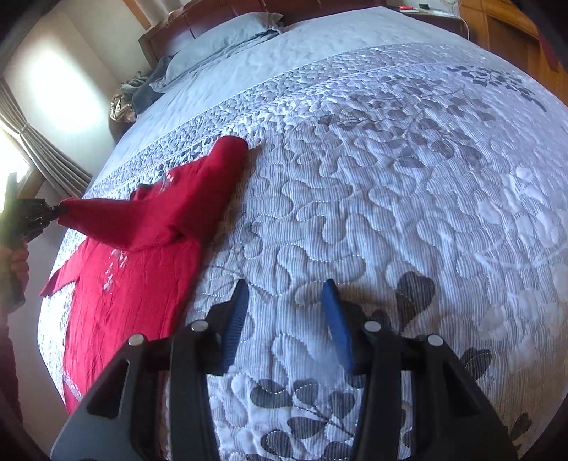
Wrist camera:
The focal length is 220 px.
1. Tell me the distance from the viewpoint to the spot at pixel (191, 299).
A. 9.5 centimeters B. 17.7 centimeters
B
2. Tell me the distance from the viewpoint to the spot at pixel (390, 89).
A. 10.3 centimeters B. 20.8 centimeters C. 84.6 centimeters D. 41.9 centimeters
B
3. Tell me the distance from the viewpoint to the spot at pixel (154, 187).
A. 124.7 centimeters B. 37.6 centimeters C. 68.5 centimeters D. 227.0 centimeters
B
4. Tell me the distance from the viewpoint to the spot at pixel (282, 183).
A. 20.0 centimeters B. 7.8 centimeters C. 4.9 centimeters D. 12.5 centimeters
A
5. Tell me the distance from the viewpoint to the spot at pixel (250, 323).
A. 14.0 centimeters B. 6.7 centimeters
A
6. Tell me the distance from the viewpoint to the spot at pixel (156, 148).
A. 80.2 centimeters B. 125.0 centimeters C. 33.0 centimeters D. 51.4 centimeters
D
